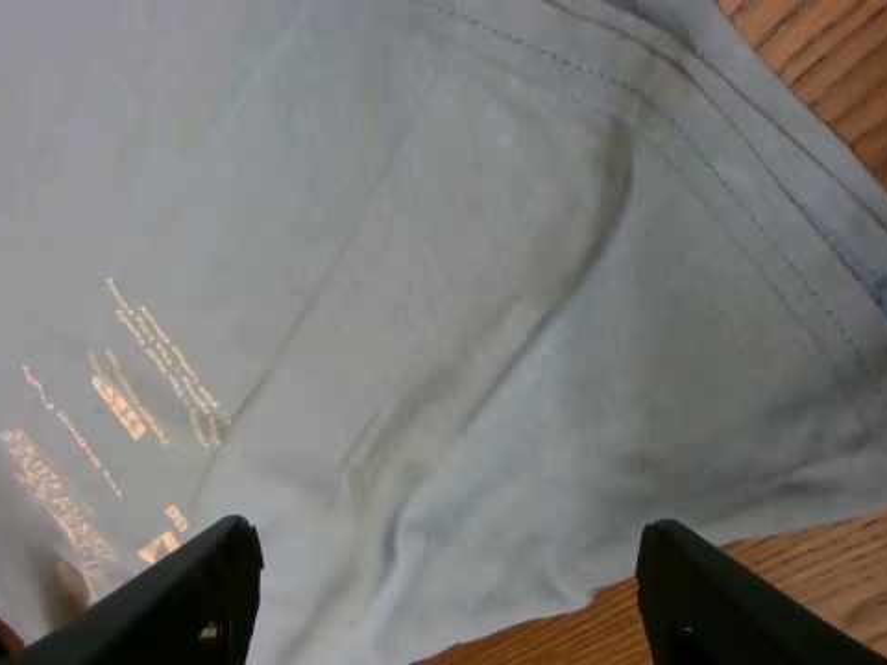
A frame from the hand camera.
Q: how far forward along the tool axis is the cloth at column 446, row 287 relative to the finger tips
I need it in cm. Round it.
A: 11
